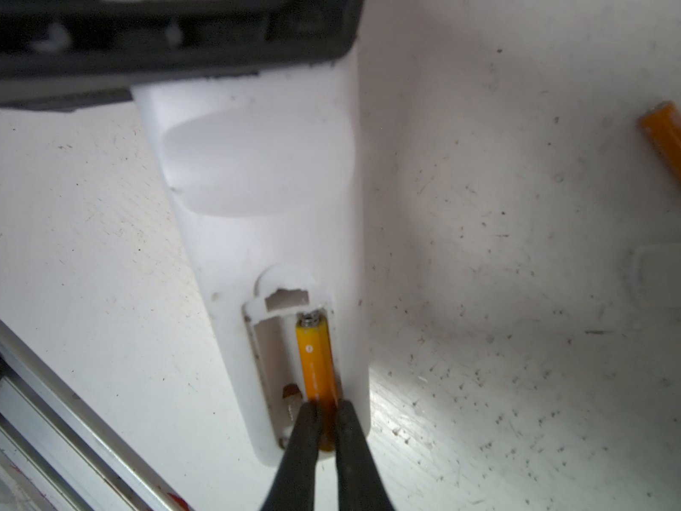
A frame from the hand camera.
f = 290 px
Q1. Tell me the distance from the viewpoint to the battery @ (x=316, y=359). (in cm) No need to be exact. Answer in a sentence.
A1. It's about 9cm away.

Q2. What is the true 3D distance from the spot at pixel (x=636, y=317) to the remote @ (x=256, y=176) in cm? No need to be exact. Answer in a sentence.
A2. My estimate is 17cm.

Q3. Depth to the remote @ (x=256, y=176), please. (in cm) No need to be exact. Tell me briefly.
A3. Depth: 7cm.

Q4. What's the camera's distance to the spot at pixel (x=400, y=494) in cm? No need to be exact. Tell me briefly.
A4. Roughly 15cm.

